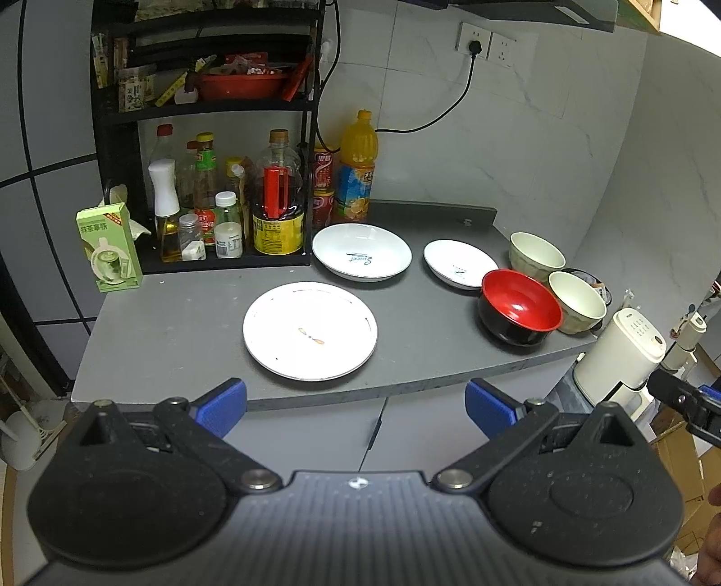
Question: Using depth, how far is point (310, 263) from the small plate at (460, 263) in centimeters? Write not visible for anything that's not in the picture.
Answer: 33.4 cm

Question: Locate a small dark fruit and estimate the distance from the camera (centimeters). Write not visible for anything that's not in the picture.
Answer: not visible

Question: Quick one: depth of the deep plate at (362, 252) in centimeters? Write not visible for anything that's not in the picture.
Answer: 71.3 cm

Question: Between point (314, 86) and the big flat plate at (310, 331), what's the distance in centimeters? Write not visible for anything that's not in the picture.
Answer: 40.4 cm

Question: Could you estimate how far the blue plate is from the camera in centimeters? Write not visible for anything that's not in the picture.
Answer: not visible

